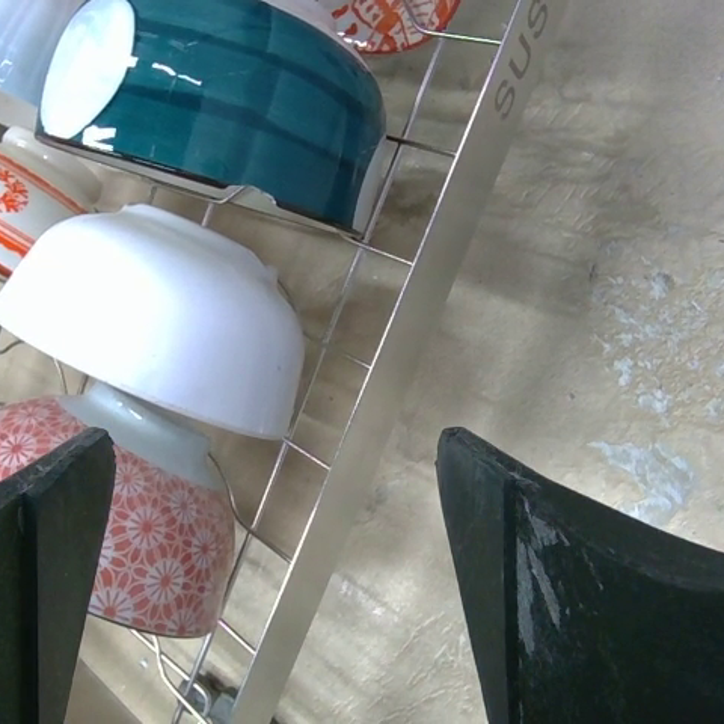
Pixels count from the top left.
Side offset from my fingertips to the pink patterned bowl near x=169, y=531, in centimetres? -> Estimate: 3.3 centimeters to the left.
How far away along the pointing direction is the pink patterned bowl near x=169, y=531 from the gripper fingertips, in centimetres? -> Close to 0.6 centimeters.
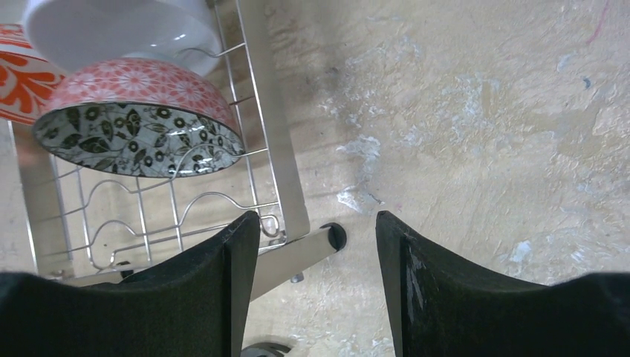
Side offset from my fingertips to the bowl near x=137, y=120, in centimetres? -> Estimate: 13.8 centimeters to the left.
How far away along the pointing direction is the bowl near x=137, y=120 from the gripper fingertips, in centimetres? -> Close to 10.7 centimeters.
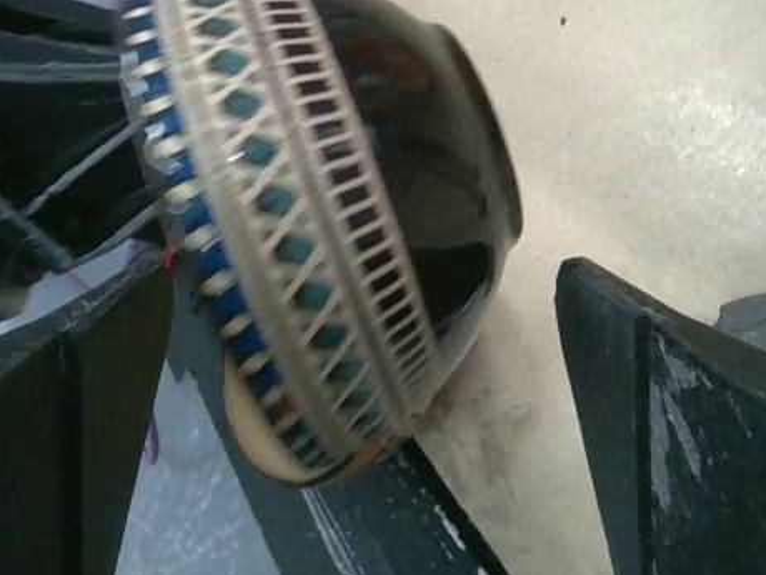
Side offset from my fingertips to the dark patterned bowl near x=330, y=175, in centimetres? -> Estimate: 0.5 centimeters to the left.
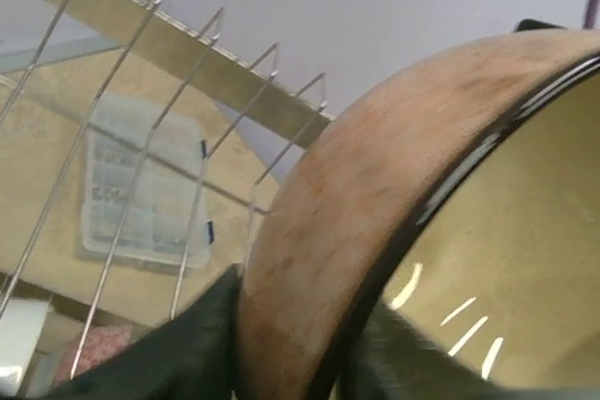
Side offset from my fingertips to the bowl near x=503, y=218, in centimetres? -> Estimate: 6.0 centimeters to the right.
